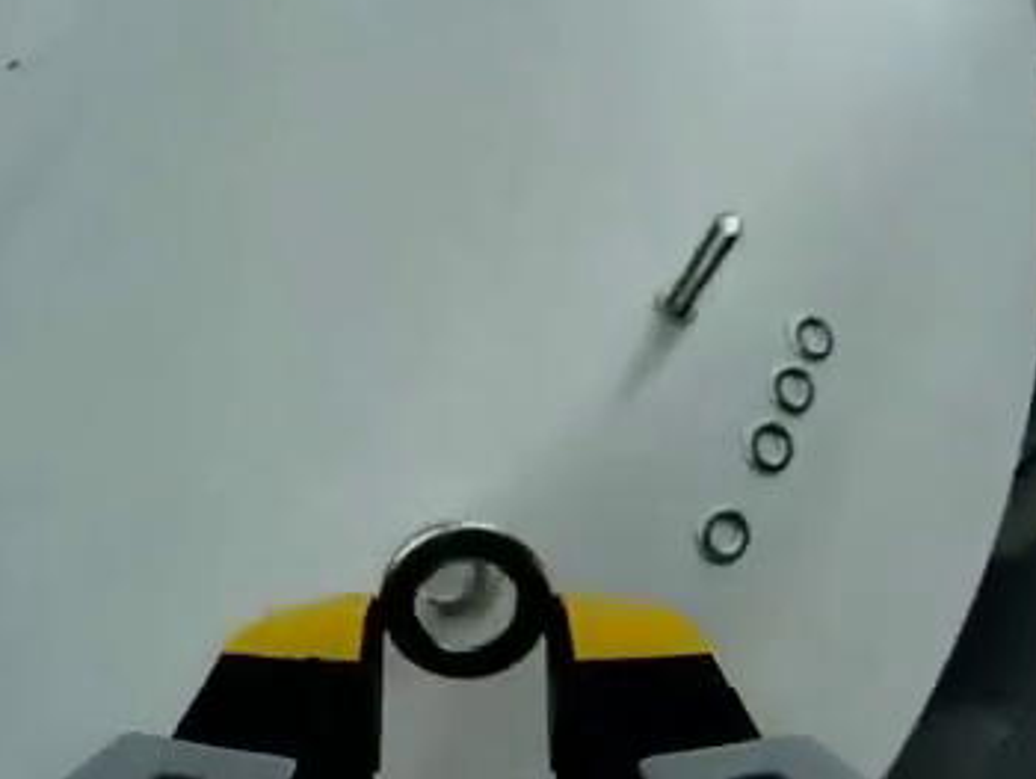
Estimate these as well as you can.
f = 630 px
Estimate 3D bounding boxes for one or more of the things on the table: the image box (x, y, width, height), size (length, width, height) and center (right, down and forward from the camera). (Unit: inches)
metal bolt: [654, 213, 86, 110], [0.5, 0.3, 2.4], [2.3, -1.5, 8.0] in

